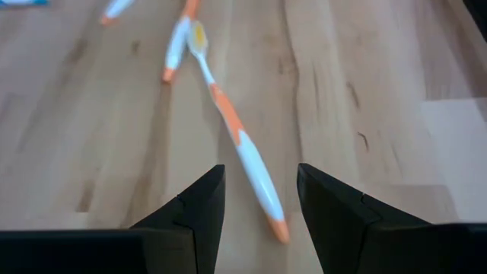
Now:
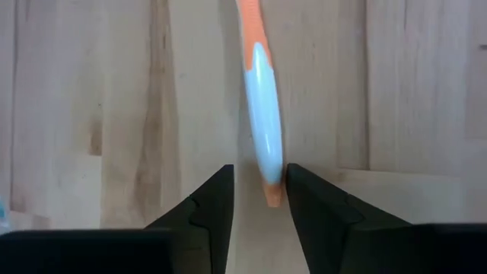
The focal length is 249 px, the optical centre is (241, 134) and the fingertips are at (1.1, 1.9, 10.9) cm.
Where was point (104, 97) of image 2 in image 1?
[103, 163]
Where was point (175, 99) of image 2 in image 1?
[166, 164]
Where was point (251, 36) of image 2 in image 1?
[235, 125]
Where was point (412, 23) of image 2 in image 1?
[322, 118]
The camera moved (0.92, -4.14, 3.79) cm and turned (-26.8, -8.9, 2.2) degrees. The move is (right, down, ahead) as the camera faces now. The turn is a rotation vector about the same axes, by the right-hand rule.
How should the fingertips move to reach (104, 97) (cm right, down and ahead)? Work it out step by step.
Match in image 1: (103, 163)
Lens distortion: small
Corrected for the turn = (103, 163) rotated by (26.8, 8.9, -2.2) degrees = (144, 49)
Shift in y = 49 - 97 = -48 px
Pixels from centre = 49 - 134 = -85 px
Depth = (focal length * move down - pixels from centre * move ahead) / shift = (249 * (-4.14) - (-85) * 3.79) / (-48) = (-1030.86 - (-322.15)) / (-48) = -708.71 / (-48) = 14.8 cm
Right of the camera = (x - centre x) * depth / focal length = (104 - 241) * 14.8 / 249 = -8.1 cm
Down from the camera = (y - centre y) * depth / focal length = (97 - 134) * 14.8 / 249 = -2.2 cm
Offset = (right, down, depth) - fingertips = (-8.1, -2.2, 14.8) - (1.1, 1.9, 10.9) = (-9.2, -4.1, 3.9) cm
Would closing now pinch that exact spot? no
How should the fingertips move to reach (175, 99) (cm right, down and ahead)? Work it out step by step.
Match in image 1: (166, 164)
Lens distortion: small
Corrected for the turn = (166, 164) rotated by (26.8, 8.9, -2.2) degrees = (203, 47)
Shift in y = 47 - 99 = -52 px
Pixels from centre = 47 - 134 = -87 px
Depth = (focal length * move down - pixels from centre * move ahead) / shift = (249 * (-4.14) - (-87) * 3.79) / (-52) = (-1030.86 - (-329.73)) / (-52) = -701.13 / (-52) = 13.5 cm
Right of the camera = (x - centre x) * depth / focal length = (175 - 241) * 13.5 / 249 = -3.6 cm
Down from the camera = (y - centre y) * depth / focal length = (99 - 134) * 13.5 / 249 = -1.9 cm
Offset = (right, down, depth) - fingertips = (-3.6, -1.9, 13.5) - (1.1, 1.9, 10.9) = (-4.7, -3.8, 2.6) cm
Would closing now pinch that exact spot? no
